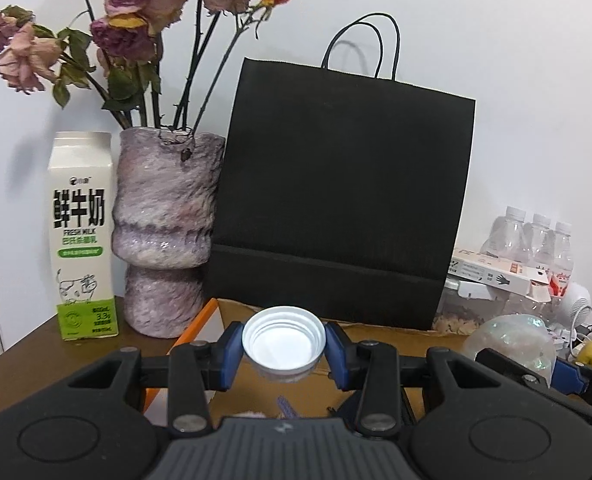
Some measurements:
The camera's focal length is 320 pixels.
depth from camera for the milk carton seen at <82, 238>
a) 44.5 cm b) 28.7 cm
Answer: b
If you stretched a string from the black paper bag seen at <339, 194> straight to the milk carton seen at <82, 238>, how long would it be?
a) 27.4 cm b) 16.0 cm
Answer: a
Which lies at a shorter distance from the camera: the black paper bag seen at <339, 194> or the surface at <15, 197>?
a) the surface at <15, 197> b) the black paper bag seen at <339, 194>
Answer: b
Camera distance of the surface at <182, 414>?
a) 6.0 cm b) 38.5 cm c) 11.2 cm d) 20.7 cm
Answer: a
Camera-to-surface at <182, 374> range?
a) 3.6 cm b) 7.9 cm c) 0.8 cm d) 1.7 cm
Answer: b
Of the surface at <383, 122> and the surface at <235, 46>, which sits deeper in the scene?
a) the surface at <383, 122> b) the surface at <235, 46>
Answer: b
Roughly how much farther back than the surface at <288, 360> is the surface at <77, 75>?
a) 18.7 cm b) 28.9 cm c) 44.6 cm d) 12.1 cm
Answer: d
